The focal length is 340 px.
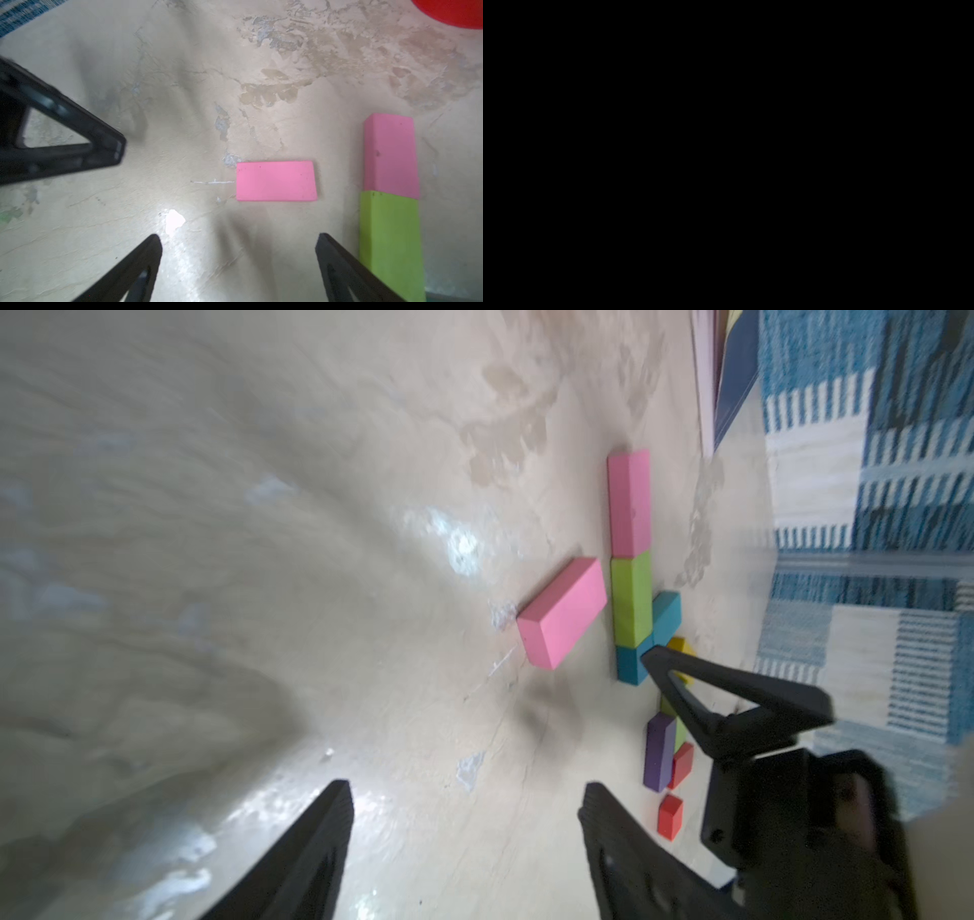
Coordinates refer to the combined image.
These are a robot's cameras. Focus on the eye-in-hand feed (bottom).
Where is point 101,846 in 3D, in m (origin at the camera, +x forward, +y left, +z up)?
(0.078, 0.085, -0.052)

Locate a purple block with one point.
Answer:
[657, 754]

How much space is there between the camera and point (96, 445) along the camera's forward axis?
2.80 inches

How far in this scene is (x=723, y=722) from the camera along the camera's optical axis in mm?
190

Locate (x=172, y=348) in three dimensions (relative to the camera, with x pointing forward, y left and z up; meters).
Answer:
(0.077, 0.068, 0.055)

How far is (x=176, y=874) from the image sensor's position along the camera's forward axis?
0.287ft

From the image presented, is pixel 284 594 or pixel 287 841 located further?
pixel 284 594

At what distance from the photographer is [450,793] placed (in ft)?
0.488

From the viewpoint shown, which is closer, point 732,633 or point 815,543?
point 732,633

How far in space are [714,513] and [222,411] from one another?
16.73 inches

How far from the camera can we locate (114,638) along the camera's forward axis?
2.99 inches

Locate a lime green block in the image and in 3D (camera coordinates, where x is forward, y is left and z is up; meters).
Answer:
[633, 599], at (0.222, -0.105, 0.004)

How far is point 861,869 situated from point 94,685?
240 millimetres

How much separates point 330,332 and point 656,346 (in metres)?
0.228

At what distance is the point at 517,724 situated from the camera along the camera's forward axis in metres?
0.174

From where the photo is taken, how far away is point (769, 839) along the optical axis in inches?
6.01

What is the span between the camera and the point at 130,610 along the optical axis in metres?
0.077

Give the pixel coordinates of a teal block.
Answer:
(633,663)

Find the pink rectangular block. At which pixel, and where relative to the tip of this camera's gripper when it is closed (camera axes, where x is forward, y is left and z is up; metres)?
(564, 614), offset (0.073, -0.046, 0.047)

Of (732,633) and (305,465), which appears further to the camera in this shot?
(732,633)

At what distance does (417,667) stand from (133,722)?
7.7 centimetres
